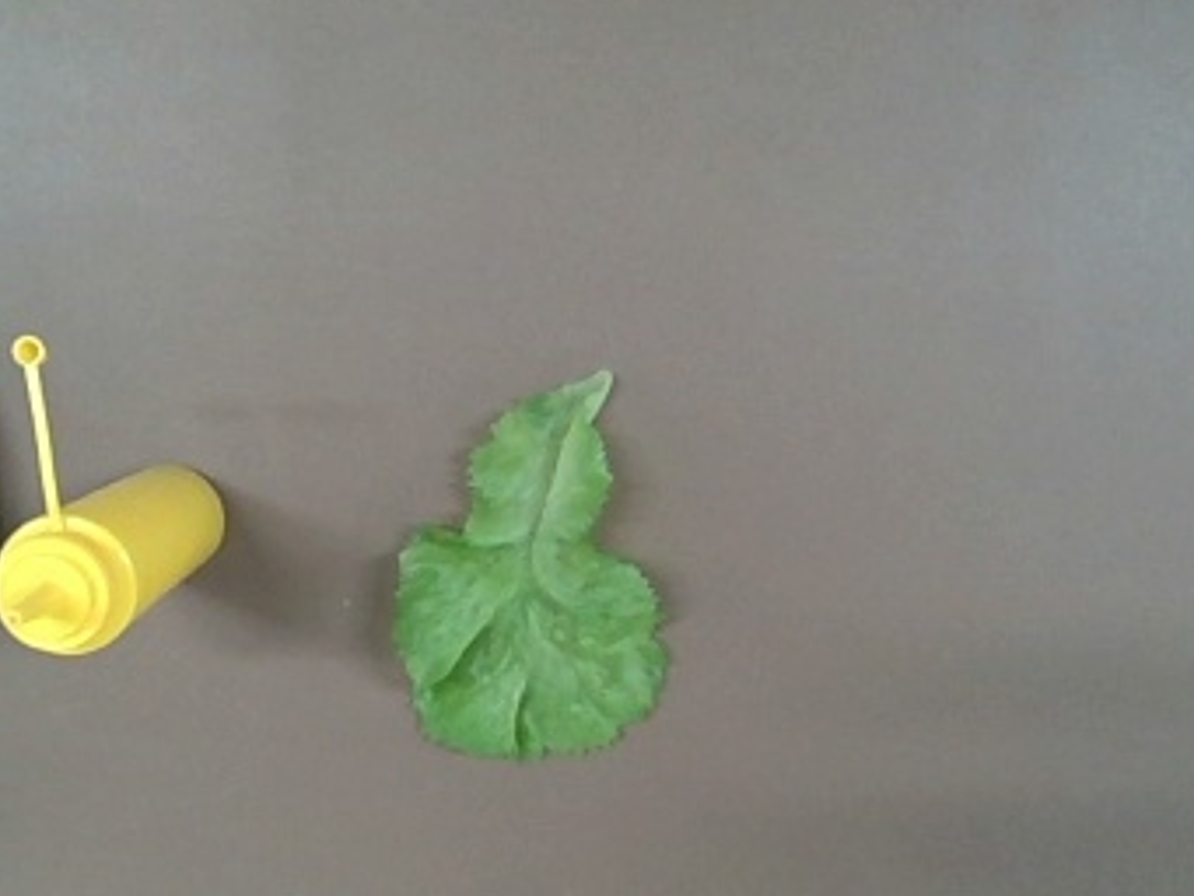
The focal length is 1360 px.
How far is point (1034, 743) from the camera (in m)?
0.59
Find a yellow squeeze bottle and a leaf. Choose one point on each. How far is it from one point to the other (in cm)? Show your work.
Yellow squeeze bottle: pixel (85, 568), depth ≈ 43.6 cm
Leaf: pixel (526, 645), depth ≈ 58.3 cm
Offset across the image ≈ 14.9 cm
Depth offset = 58.3 − 43.6 = 14.7 cm
Distance = √(offset across the image² + depth offset²) = √(14.9² + 14.7²) = 20.9 cm
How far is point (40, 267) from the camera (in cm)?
56.9
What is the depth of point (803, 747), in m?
0.60
